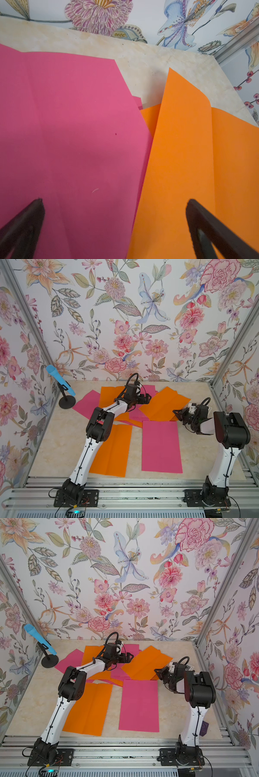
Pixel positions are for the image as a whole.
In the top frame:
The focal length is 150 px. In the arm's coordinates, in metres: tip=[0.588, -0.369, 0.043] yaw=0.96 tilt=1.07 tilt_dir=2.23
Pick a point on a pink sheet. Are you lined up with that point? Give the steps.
Pink sheet: pixel (22, 123)
Going straight down, the gripper lands at: (101, 209)
Offset right in the picture ≈ -0.069 m
Offset up in the picture ≈ 0.053 m
Picture right, in the arm's axes = (cos(yaw), sin(yaw)) = (cos(0.96), sin(0.96)) = (0.574, 0.819)
Picture up, in the arm's axes = (-sin(yaw), cos(yaw)) = (-0.819, 0.574)
Move = offset right · picture right + offset up · picture up = -0.069 · (0.574, 0.819) + 0.053 · (-0.819, 0.574) = (-0.083, -0.026) m
Goal = tip + move = (0.588, -0.369) + (-0.083, -0.026) = (0.505, -0.395) m
Distance to move = √((-0.083)² + (-0.026)²) = 0.087 m
Lined up (within 0.02 m)? 0.087 ≥ 0.02, so no
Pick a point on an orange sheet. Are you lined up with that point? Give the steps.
Orange sheet: pixel (190, 157)
Going straight down, the gripper lands at: (101, 209)
Offset right in the picture ≈ 0.096 m
Offset up in the picture ≈ 0.049 m
Picture right, in the arm's axes = (cos(yaw), sin(yaw)) = (cos(0.96), sin(0.96)) = (0.574, 0.819)
Picture up, in the arm's axes = (-sin(yaw), cos(yaw)) = (-0.819, 0.574)
Move = offset right · picture right + offset up · picture up = 0.096 · (0.574, 0.819) + 0.049 · (-0.819, 0.574) = (0.015, 0.107) m
Goal = tip + move = (0.588, -0.369) + (0.015, 0.107) = (0.603, -0.262) m
Distance to move = √(0.015² + 0.107²) = 0.108 m
Lined up (within 0.02 m)? 0.108 ≥ 0.02, so no
